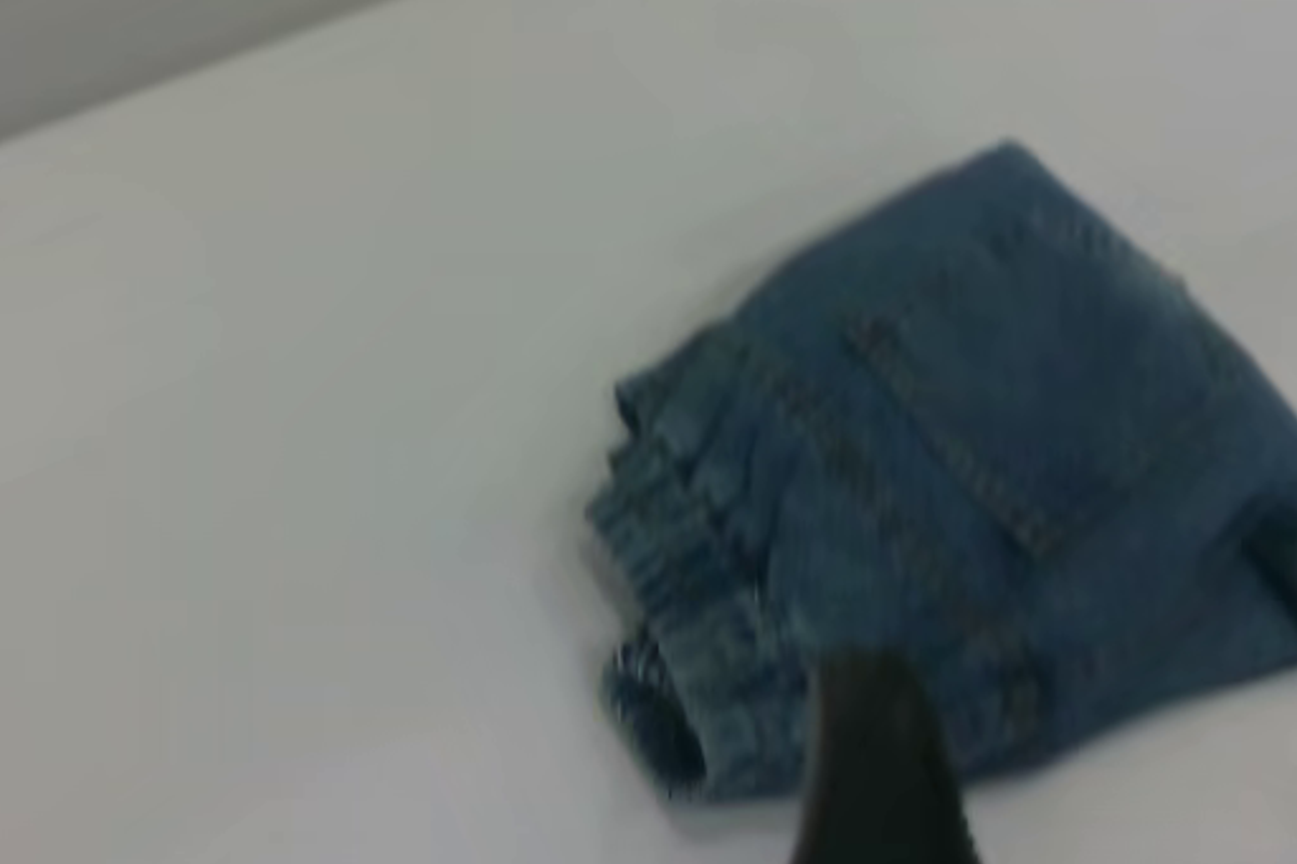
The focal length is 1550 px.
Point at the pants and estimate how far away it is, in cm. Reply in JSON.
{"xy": [996, 449], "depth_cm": 59.0}
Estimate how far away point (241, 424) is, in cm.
62.8
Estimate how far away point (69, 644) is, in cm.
57.5
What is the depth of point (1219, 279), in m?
0.685
